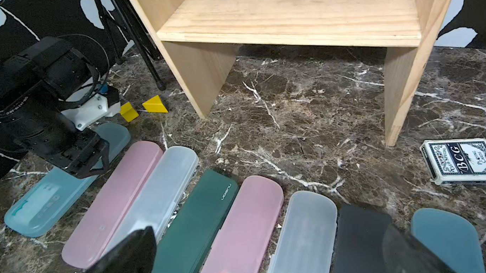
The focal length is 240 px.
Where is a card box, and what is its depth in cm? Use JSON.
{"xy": [464, 161], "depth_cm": 36.3}
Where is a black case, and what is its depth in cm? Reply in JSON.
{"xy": [357, 252], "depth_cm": 31.2}
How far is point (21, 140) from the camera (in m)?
0.313
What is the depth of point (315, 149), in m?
0.442
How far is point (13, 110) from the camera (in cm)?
28.8
